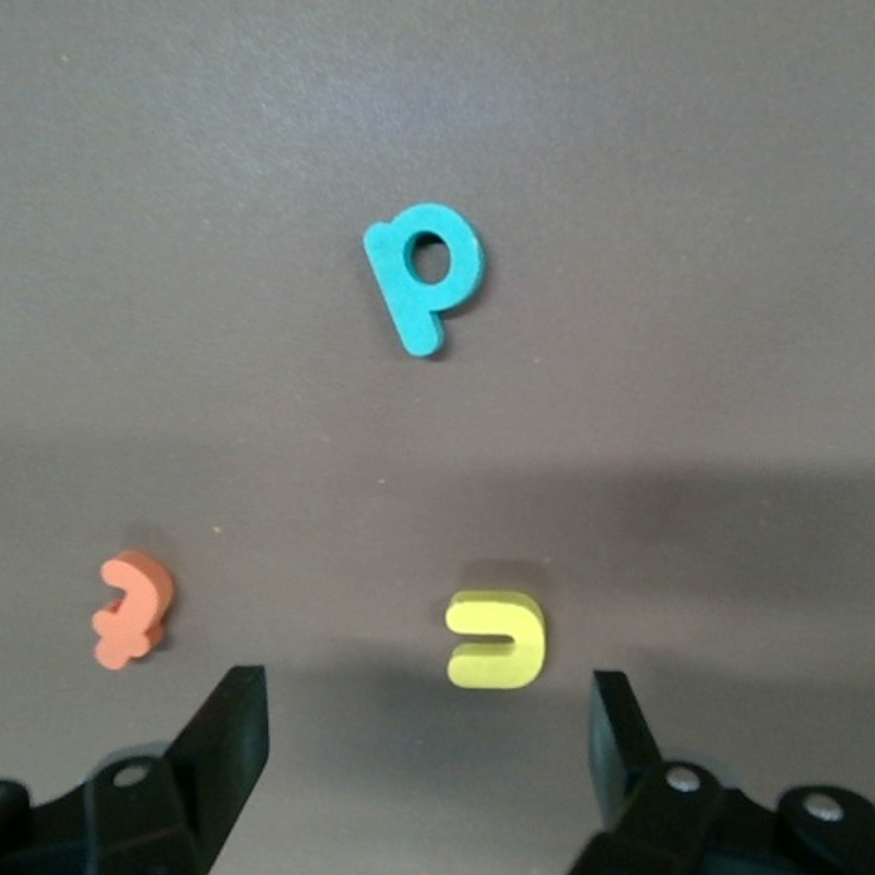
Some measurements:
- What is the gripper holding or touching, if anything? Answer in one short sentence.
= The gripper isn't holding anything.
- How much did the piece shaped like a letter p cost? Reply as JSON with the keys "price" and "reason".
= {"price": null, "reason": "The photo doesn't show what it cost, so I can't tell."}
- left or right of the jaws: the orange letter seen at (130, 609)
= left
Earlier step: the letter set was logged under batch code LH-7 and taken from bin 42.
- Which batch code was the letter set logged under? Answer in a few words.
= LH-7
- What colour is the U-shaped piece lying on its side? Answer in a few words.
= Bright yellow
- Along the approach vector, what's the offset from the TCP to the orange letter seen at (130, 609), in mm? Digits only.
= 25
